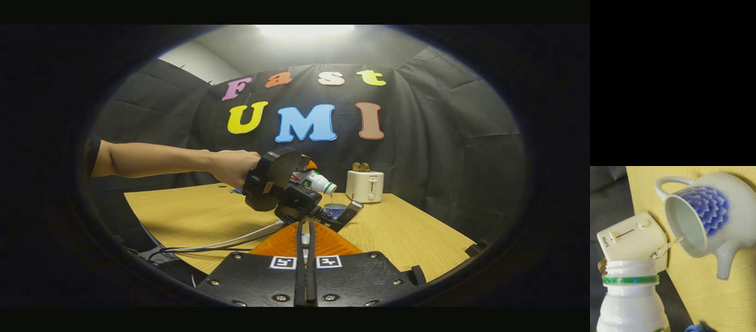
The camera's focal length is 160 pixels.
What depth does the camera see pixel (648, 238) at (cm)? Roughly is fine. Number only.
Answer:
40
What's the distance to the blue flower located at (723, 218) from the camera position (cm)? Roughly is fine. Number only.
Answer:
11
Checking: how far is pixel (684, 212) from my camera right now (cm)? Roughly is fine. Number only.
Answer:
16
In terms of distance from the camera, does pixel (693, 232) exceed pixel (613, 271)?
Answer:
Yes
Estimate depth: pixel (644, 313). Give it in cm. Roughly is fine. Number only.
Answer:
9
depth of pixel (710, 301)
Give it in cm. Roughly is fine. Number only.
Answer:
35
